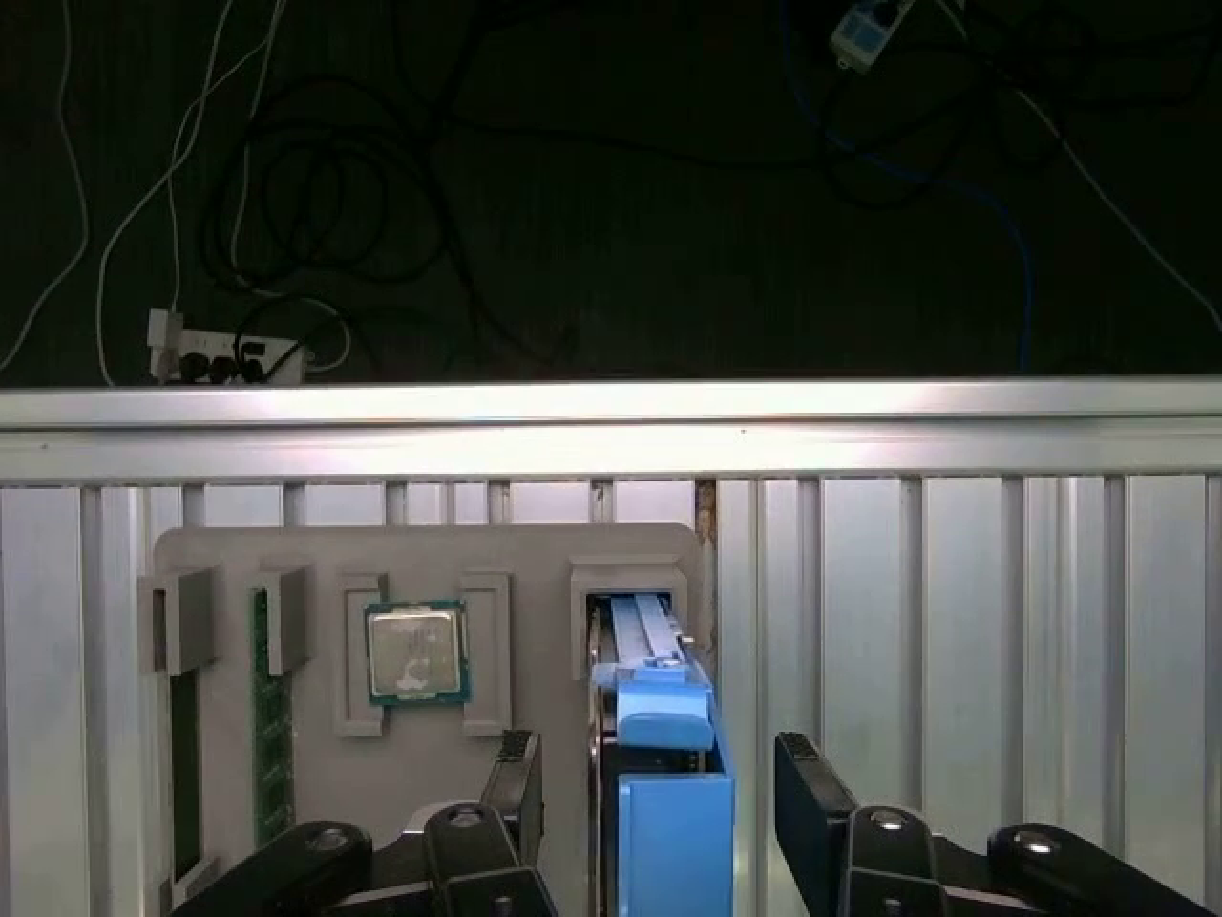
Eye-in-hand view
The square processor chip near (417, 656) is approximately 4 cm in width.
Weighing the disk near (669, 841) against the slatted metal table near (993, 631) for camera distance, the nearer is the disk.
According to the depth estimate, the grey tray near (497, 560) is 28 cm from the camera.
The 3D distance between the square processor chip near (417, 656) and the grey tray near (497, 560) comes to 4 cm.
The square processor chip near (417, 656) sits 27 cm from the camera.
